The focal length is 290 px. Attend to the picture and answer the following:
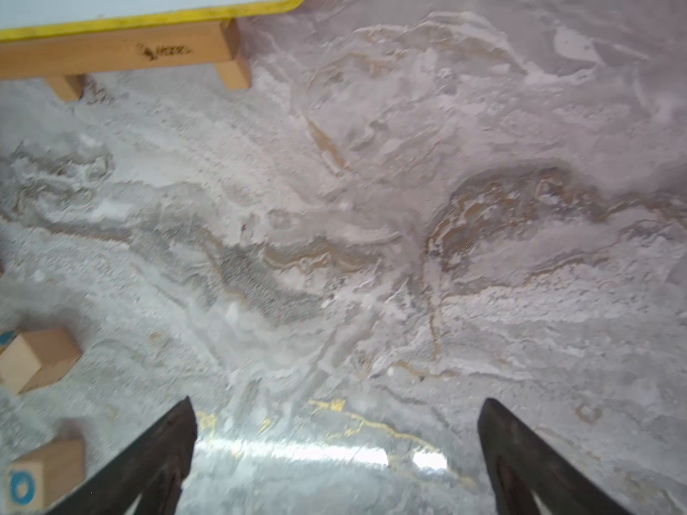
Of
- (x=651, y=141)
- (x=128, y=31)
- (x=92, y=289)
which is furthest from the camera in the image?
(x=92, y=289)

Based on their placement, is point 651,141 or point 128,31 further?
point 651,141

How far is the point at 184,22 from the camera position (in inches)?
7.12

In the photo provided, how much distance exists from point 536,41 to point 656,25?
0.254ft

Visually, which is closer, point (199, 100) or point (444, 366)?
point (444, 366)

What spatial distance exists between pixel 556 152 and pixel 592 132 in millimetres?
26

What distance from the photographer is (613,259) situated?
19.7cm

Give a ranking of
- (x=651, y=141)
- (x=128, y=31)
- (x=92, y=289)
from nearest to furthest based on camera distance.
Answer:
(x=128, y=31), (x=651, y=141), (x=92, y=289)

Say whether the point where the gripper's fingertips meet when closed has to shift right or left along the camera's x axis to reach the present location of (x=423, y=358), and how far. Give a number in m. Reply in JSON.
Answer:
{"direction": "right", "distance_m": 0.058}

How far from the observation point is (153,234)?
22.9cm

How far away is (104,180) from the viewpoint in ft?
0.78

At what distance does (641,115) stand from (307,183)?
233mm

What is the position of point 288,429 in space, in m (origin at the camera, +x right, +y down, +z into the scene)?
(-0.040, 0.115, 0.208)

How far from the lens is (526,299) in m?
0.20

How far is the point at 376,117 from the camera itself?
21.9 centimetres

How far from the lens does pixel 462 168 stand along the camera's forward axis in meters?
0.21

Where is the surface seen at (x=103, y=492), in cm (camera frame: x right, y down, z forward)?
(-5.1, 4.7, 6.0)

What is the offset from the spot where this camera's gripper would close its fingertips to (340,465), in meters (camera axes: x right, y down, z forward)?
(0.001, 0.085, 0.107)

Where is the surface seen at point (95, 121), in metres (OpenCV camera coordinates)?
(-0.216, -0.111, 0.242)

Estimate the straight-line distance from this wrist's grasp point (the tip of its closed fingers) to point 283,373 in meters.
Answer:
0.13

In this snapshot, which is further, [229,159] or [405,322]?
[229,159]

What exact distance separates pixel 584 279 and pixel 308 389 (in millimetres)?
199

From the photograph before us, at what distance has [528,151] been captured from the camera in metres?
0.21

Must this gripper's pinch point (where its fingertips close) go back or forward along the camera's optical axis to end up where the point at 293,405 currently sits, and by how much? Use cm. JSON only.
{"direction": "forward", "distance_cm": 11.3}

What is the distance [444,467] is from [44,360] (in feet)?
0.95

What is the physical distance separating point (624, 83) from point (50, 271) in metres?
0.46

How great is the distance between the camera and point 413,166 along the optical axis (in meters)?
0.21
